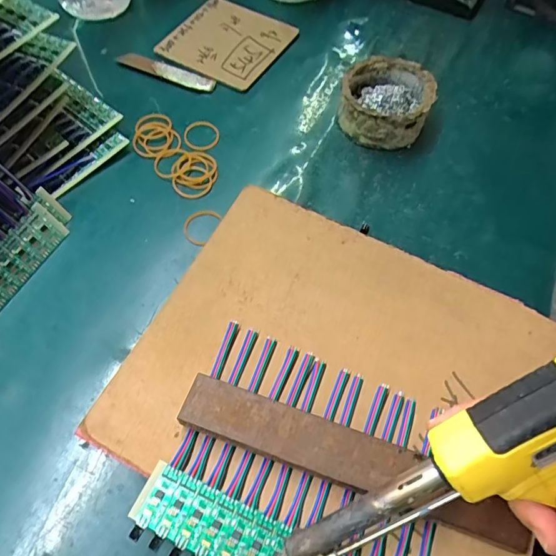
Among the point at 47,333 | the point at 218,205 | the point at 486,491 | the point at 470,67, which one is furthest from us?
the point at 470,67

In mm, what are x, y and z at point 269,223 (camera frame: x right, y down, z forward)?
(-7, -42, 353)

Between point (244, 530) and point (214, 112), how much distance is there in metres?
0.355

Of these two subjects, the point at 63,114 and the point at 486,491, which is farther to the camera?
the point at 63,114

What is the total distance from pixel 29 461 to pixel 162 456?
0.087 meters

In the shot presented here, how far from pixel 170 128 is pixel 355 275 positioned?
227 millimetres

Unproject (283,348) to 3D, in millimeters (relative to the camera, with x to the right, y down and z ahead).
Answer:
(4, 47, 306)

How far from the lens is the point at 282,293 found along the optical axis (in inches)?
12.80

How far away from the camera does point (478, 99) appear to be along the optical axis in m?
0.461

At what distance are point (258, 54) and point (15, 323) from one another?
36.0 centimetres

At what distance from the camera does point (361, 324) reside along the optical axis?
1.025 feet

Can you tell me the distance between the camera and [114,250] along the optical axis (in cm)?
35.9

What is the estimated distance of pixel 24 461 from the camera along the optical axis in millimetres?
281

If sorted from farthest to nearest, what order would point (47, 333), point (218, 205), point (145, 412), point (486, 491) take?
point (218, 205) > point (47, 333) > point (145, 412) > point (486, 491)

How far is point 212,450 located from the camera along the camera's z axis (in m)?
0.270

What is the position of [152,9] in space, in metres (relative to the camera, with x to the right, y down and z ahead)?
(-0.162, -0.348, 0.593)

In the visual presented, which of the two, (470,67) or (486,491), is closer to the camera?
(486,491)

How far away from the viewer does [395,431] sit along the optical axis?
0.936 feet

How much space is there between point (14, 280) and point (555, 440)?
0.346 m

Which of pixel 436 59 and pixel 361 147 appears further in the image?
pixel 436 59

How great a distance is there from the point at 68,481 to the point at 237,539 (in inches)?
4.36

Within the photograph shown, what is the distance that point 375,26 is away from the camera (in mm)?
576

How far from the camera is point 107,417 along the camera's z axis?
0.279m
